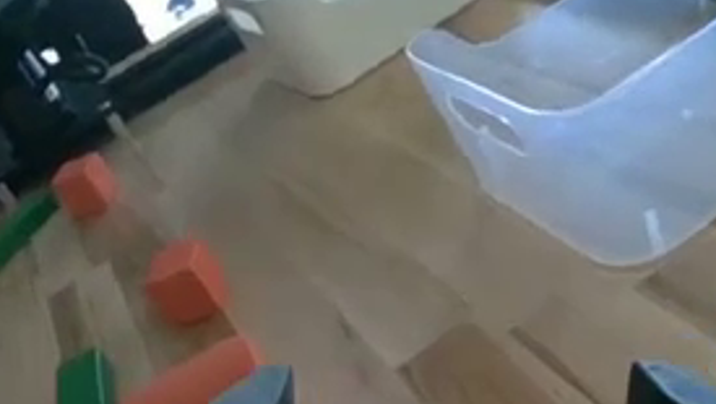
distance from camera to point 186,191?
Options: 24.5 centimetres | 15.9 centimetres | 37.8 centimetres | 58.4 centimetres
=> 58.4 centimetres
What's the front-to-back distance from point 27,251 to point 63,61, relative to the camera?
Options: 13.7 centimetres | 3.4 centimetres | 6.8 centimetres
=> 13.7 centimetres
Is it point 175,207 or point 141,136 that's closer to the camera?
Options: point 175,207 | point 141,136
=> point 175,207
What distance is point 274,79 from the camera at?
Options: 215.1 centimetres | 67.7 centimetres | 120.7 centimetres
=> 67.7 centimetres
